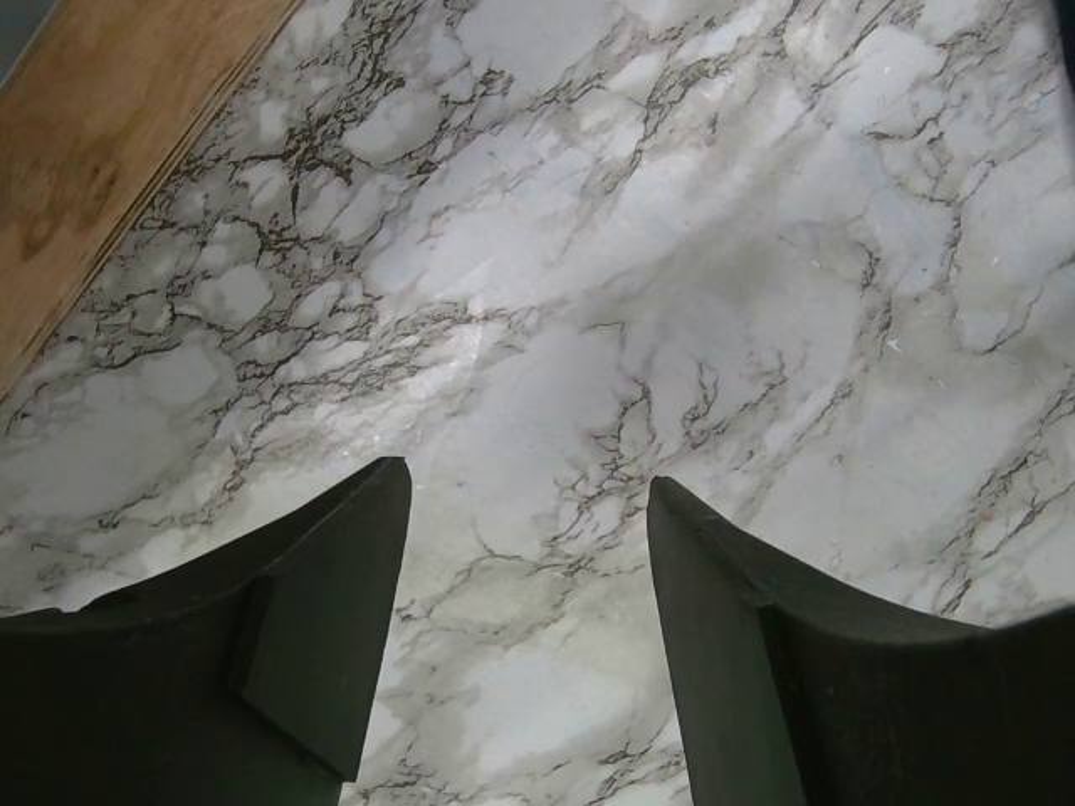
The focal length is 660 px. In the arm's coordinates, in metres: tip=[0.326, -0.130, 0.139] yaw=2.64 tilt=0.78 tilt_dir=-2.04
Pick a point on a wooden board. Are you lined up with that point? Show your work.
Wooden board: at (113, 91)
Spot straight below the gripper: (536, 427)
Offset right in the image ≈ -0.159 m
Offset up in the image ≈ 0.130 m
Image right, in the arm's axes = (cos(yaw), sin(yaw)) = (cos(2.64), sin(2.64)) = (-0.877, 0.481)
Image up, in the arm's axes = (-sin(yaw), cos(yaw)) = (-0.481, -0.877)
Move = offset right · image right + offset up · image up = -0.159 · (-0.877, 0.481) + 0.130 · (-0.481, -0.877) = (0.077, -0.190) m
Target = tip + move = (0.326, -0.130) + (0.077, -0.190) = (0.403, -0.320) m
Distance to move = √(0.077² + (-0.190)²) = 0.205 m
Lined up (within 0.02 m)? 0.205 ≥ 0.02, so no
